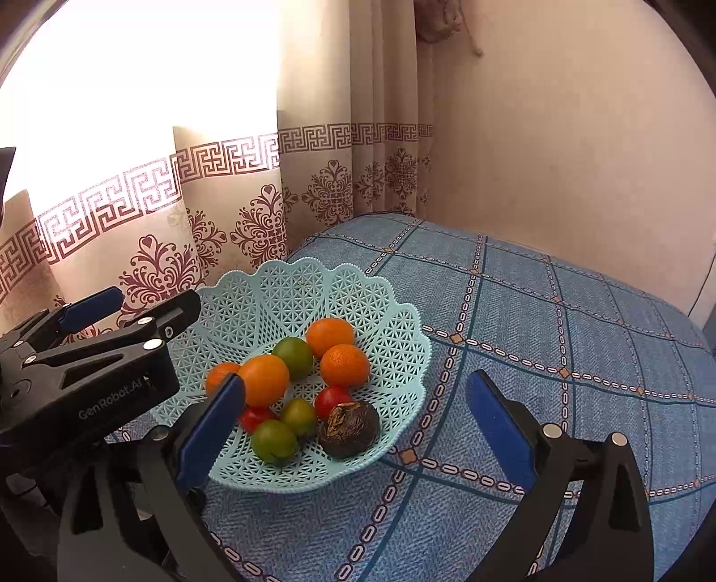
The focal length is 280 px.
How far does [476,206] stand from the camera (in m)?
0.974

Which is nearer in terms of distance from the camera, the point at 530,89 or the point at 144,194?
the point at 144,194

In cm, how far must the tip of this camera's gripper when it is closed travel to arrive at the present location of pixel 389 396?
7.2

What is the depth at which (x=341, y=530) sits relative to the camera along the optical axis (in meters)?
0.127

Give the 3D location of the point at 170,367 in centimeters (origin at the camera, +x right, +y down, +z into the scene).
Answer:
(-6.2, 2.4, 7.5)

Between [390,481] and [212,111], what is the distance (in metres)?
0.428

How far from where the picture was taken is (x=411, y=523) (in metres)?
0.129

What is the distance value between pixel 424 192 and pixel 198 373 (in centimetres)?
102.7

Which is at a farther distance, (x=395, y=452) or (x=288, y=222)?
(x=288, y=222)

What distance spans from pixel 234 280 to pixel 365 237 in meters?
0.231

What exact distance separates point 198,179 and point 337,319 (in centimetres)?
28.6

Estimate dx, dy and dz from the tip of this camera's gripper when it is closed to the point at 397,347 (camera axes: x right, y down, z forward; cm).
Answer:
(3.2, 0.5, 8.7)

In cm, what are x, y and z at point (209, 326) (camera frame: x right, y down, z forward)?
(-13.7, 2.9, 23.2)

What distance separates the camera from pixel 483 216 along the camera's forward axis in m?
0.980

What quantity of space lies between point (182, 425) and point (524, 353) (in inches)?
11.28

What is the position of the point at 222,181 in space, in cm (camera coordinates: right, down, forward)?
(-18.0, -15.3, 32.0)

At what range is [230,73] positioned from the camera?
0.776ft

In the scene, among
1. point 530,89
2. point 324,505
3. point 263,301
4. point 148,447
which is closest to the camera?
point 148,447

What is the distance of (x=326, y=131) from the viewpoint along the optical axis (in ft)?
1.416

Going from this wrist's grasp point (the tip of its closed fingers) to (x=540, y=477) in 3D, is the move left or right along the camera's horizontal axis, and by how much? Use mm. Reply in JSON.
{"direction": "right", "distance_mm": 47}

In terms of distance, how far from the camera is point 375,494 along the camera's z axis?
14.7 centimetres

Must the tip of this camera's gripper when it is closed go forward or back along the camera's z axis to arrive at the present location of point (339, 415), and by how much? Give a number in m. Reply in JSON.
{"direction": "forward", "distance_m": 0.022}

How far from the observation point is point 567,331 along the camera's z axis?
0.255 meters

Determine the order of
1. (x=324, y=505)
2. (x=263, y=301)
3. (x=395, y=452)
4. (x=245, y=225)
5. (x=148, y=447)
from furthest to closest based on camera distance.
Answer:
(x=245, y=225) > (x=263, y=301) > (x=395, y=452) > (x=324, y=505) > (x=148, y=447)

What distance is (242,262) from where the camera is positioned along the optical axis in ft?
1.292

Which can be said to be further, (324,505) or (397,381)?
(397,381)

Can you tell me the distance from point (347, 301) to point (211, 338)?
0.442ft
